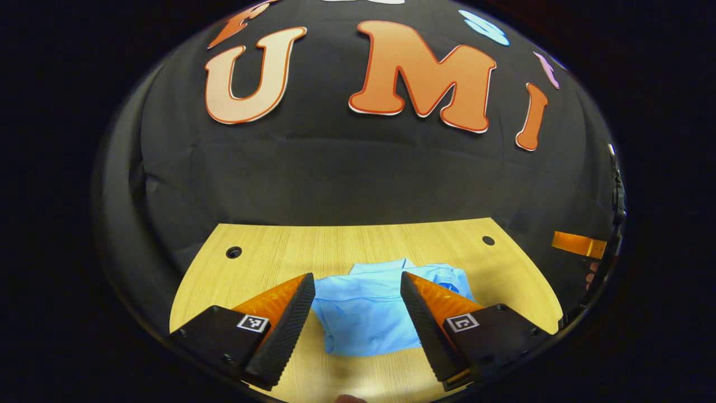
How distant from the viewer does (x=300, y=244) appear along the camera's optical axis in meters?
0.499

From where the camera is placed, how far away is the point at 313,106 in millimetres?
318

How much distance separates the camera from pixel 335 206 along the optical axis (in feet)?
1.715

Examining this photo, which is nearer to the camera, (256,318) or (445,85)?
(256,318)

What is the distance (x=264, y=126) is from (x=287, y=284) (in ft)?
1.249

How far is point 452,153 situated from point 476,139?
3.40 inches

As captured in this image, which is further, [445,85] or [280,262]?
[280,262]

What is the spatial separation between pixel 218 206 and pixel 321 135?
41.5cm

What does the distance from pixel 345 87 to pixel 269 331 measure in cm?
42.4

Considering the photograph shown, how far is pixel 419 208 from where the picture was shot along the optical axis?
0.549 m

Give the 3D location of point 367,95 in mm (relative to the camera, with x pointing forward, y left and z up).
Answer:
(308, -22, 262)

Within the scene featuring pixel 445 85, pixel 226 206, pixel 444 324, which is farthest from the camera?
pixel 226 206

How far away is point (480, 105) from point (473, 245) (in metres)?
0.491

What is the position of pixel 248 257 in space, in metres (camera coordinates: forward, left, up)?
(0.430, 0.313, -0.168)

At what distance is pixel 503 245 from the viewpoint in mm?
488

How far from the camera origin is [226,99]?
0.855 ft

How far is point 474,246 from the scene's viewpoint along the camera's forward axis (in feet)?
1.636

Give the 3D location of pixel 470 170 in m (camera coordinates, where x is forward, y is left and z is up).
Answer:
(0.451, -0.338, 0.119)

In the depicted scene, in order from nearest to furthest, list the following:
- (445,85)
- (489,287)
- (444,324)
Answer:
(444,324)
(445,85)
(489,287)

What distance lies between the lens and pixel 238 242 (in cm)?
47.4

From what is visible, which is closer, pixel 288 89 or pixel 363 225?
pixel 288 89

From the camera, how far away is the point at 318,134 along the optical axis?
363mm

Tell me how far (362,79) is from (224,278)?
0.639m
